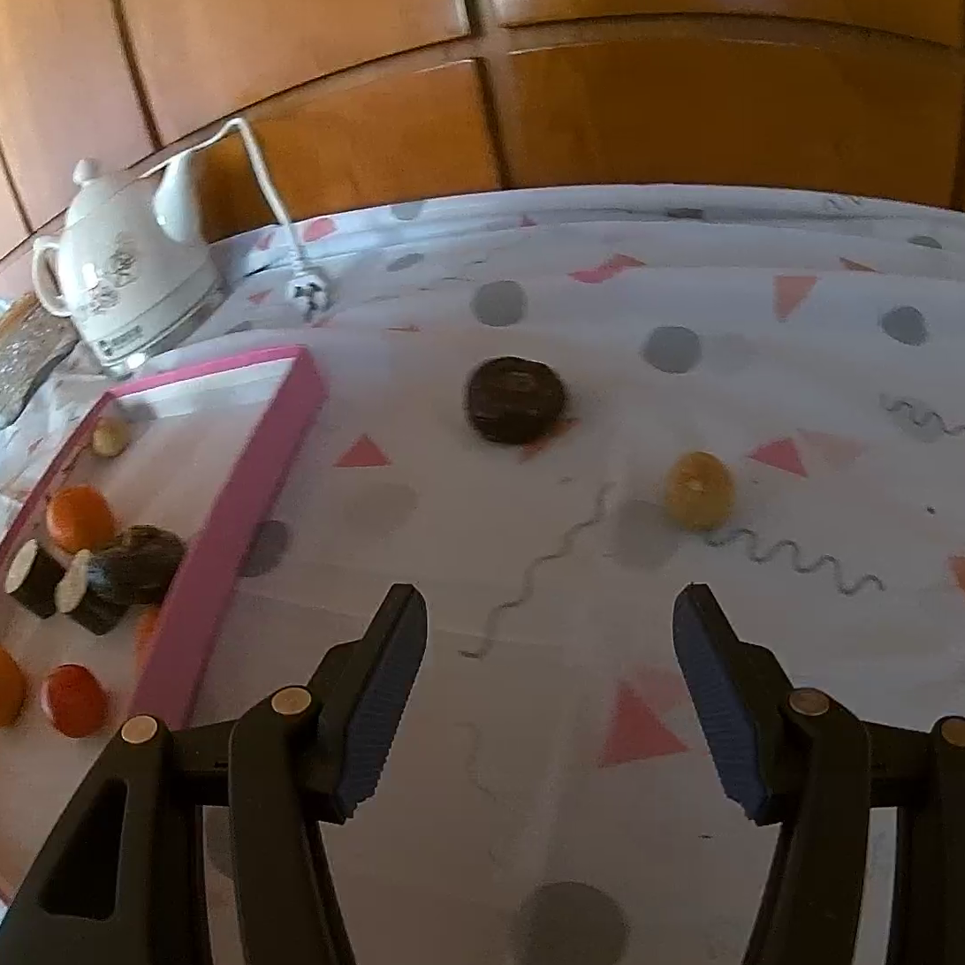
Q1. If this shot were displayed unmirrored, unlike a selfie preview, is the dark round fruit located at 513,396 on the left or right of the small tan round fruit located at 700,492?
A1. left

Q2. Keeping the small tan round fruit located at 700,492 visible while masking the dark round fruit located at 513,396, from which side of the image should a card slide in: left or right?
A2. left

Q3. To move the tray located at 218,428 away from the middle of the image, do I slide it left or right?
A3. left

